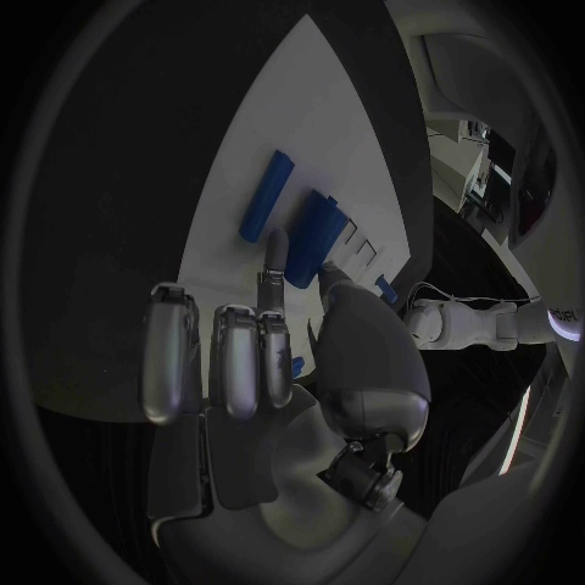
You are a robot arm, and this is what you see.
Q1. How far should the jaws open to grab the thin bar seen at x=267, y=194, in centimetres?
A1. 1.4 centimetres.

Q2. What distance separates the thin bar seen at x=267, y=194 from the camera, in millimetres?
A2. 93 millimetres.

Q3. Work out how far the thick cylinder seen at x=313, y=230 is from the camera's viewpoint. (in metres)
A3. 0.113 metres.

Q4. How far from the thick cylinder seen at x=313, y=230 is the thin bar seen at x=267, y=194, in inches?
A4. 1.5 inches.

